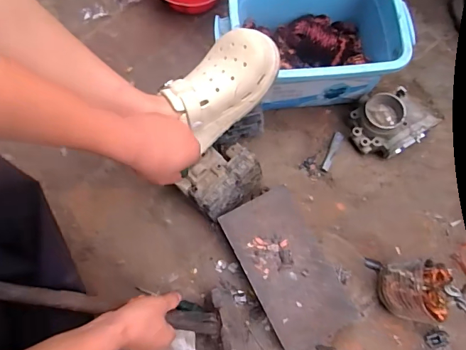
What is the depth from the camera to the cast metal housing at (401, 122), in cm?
69.2
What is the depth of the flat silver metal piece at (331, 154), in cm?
70.4
